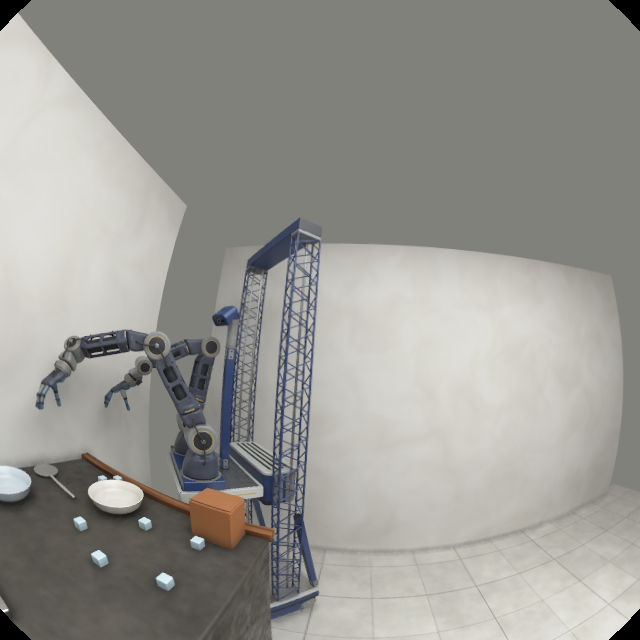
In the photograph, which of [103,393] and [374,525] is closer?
[103,393]

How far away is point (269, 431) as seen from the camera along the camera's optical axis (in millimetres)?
1599

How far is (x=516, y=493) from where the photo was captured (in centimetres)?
123.5

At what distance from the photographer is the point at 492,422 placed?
140.8cm

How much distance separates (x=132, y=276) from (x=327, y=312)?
3.934 feet

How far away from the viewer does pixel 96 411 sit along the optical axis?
76.8 centimetres

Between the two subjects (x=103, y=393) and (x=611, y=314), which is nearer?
(x=103, y=393)

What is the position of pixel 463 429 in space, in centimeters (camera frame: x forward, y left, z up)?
(143.3, -94.9, -72.4)

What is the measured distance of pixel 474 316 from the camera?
1584 mm

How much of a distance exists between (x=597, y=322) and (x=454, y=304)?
5.292 ft

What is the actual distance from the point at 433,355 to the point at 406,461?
0.717m

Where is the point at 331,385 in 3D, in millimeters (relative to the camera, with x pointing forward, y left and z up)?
(1617, -73, -417)

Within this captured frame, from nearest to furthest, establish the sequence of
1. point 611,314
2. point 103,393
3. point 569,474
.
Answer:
point 103,393 → point 569,474 → point 611,314

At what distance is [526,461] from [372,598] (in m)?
1.411

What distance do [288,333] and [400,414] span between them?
1.015m

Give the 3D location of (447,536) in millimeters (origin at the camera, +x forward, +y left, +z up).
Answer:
(1250, -920, -1562)

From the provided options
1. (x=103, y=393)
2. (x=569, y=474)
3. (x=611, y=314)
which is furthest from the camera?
(x=611, y=314)

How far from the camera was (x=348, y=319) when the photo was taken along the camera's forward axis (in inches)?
66.78

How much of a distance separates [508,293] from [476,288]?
28.9 cm

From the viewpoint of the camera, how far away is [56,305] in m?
0.597

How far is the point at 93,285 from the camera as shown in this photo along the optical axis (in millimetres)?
778

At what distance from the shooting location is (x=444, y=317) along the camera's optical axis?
1.613 metres

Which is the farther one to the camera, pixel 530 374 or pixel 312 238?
pixel 530 374
